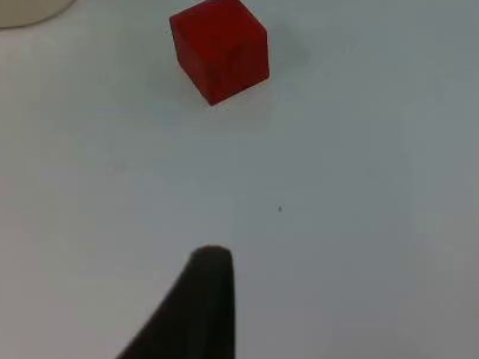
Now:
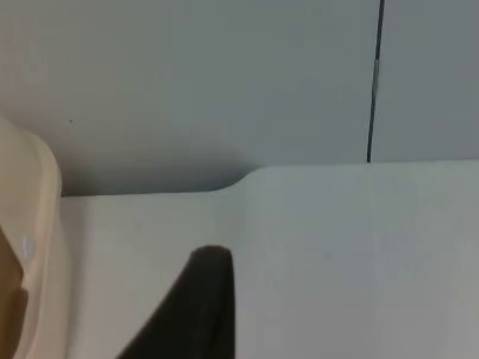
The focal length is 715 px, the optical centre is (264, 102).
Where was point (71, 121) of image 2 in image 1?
out of view
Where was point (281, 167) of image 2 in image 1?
out of view
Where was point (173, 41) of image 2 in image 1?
out of view
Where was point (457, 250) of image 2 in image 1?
out of view
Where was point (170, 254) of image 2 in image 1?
out of view
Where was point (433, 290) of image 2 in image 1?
out of view
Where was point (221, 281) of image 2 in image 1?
on the gripper
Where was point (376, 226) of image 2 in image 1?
out of view
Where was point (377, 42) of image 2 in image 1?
out of view
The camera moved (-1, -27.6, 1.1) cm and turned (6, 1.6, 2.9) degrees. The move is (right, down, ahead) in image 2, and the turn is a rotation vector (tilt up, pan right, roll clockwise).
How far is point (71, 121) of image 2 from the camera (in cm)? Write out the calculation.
Same point in image 1: out of view, so can't triangulate
Depth by eye ≈ 69.1 cm
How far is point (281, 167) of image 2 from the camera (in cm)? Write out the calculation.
Same point in image 1: out of view, so can't triangulate
Depth by eye ≈ 74.7 cm
